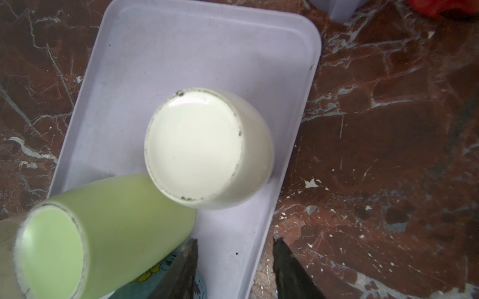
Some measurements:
1. Check: the pale green ceramic mug seen at column 95, row 235 lies to the left of the end effector? Write 1 for yes and 0 for no.
1
2. To get my fingers lined up with the white ceramic mug seen at column 210, row 147, which way and how far do I move sideways? I need it in inches. Use signs: + is left.
0.4
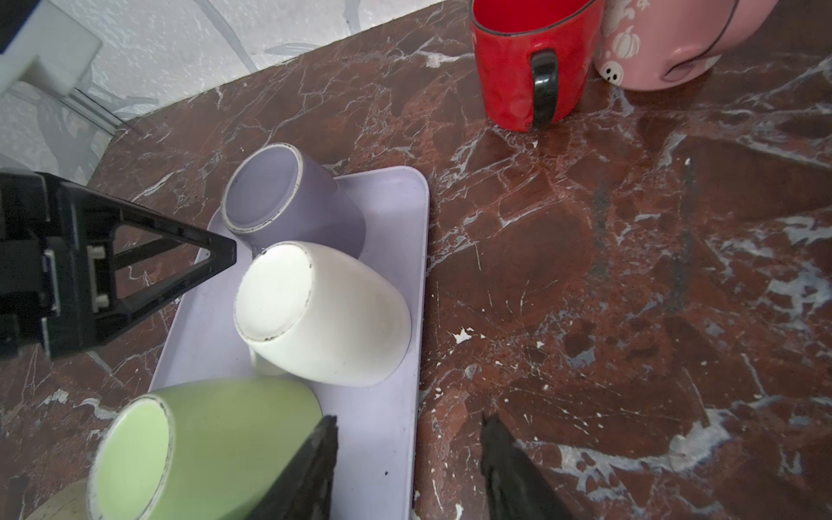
3. Check: the red mug seen at column 535, row 38 lies to the left of the end effector? Write 1 for yes and 0 for no.
0
4. To get my fingers lined up with the lavender ceramic mug seen at column 284, row 199, which way and how far do I move sideways? I need it in inches. Use signs: + is left.
3.1
